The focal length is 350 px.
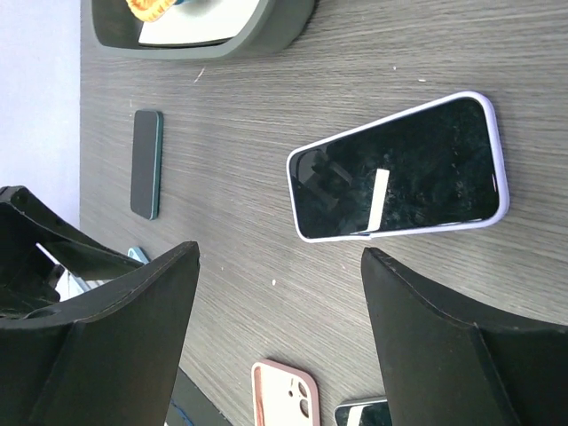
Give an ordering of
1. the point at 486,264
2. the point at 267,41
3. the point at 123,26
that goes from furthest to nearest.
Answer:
the point at 123,26, the point at 267,41, the point at 486,264

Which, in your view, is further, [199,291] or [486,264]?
[199,291]

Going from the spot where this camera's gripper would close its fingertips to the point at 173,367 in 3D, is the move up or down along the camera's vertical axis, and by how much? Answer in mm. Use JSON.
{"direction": "down", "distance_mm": 35}

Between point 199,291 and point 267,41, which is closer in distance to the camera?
point 267,41

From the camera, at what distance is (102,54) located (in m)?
0.576

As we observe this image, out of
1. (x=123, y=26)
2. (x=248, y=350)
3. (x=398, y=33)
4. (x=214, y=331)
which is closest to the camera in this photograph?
(x=398, y=33)

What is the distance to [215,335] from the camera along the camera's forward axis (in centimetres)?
39.8

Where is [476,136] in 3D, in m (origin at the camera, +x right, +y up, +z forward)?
(0.102, 0.041, 0.185)

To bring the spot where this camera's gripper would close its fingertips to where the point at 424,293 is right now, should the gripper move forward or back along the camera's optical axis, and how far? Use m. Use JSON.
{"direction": "back", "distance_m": 0.058}

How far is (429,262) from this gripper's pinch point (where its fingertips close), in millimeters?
119

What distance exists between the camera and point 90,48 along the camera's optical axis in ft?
2.004

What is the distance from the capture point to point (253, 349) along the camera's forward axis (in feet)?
1.152

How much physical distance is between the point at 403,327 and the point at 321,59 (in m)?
0.226

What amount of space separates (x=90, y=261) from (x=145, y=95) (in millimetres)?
275

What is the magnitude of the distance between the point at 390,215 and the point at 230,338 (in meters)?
0.241

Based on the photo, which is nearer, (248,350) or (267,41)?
(267,41)

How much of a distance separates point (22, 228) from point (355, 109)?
0.908ft

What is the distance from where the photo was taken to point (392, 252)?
237 millimetres

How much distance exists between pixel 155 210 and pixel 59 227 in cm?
18.5

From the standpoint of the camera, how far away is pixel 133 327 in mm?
86

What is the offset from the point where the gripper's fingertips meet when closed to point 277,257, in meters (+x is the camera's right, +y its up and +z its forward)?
(-0.004, -0.023, 0.167)

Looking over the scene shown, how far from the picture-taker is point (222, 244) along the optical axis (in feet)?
1.231

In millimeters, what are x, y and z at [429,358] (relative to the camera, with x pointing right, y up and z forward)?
(34, -34, 80)

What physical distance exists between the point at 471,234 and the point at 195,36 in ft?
0.955

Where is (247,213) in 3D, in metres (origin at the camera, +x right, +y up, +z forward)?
(-0.037, -0.001, 0.341)

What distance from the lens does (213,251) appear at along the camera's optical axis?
1.270ft

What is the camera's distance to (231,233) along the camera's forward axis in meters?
0.362
